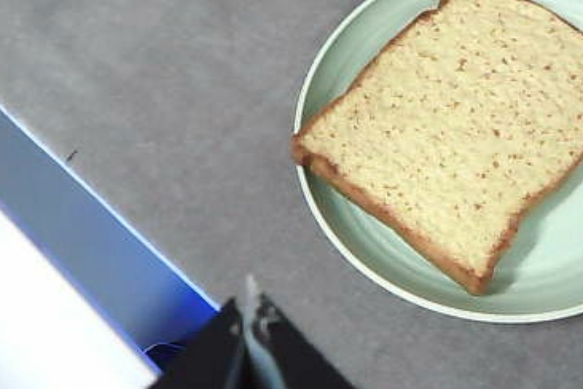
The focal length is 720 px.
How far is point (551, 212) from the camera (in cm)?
34.9
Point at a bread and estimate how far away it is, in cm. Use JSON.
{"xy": [477, 110], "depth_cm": 35.3}
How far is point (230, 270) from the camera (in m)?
0.385
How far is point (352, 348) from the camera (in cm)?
35.3
